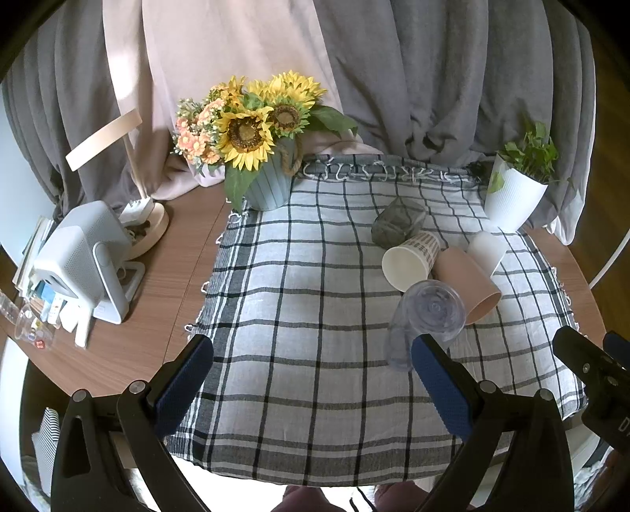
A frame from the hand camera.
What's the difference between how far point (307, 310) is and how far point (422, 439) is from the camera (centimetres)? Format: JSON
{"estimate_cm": 12.9}
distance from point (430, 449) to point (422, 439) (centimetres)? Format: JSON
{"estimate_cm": 1.8}
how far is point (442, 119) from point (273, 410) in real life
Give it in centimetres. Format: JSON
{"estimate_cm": 63.8}
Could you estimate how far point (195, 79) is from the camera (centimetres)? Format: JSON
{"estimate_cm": 33.4}
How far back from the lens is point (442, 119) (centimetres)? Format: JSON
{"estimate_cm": 41.8}
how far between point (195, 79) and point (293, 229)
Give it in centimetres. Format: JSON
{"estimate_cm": 38.7}
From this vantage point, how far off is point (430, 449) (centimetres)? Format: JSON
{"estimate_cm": 20.6}
